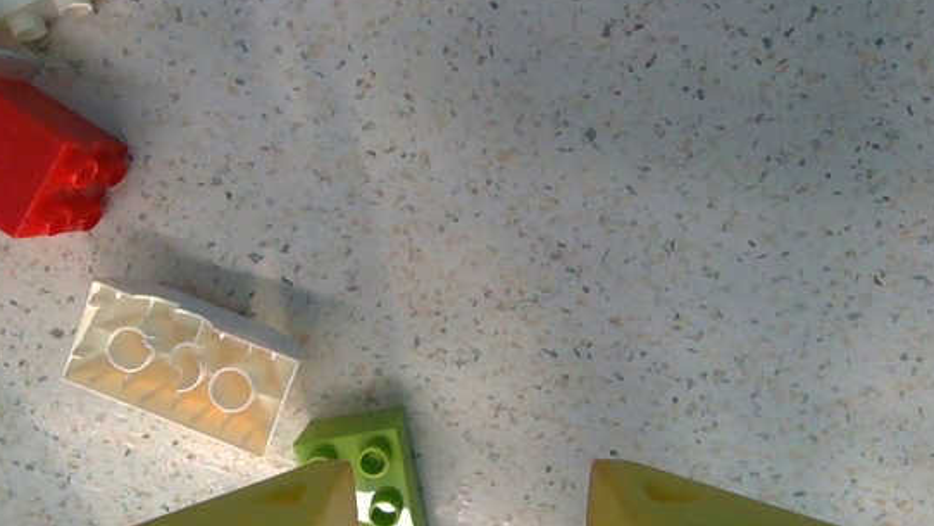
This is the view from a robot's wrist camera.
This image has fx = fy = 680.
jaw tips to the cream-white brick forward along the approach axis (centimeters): 9.0
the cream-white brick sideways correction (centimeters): left 8.1
